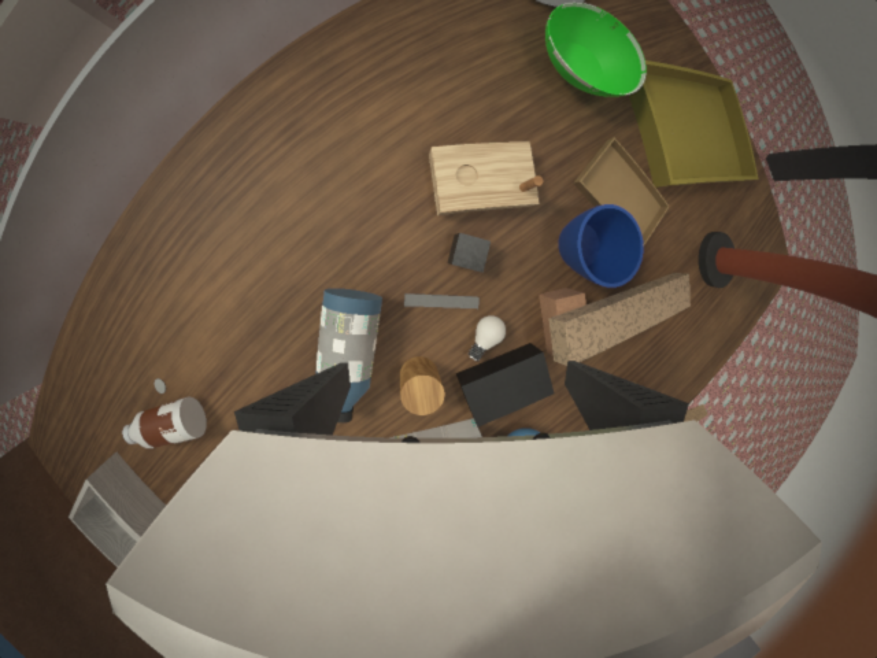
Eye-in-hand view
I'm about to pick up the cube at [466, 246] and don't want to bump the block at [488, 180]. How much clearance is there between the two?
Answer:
2.3cm
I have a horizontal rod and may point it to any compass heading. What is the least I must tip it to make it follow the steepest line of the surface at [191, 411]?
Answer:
90°
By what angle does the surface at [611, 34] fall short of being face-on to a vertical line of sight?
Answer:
65°
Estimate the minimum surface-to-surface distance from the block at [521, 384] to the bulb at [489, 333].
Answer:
1.1cm
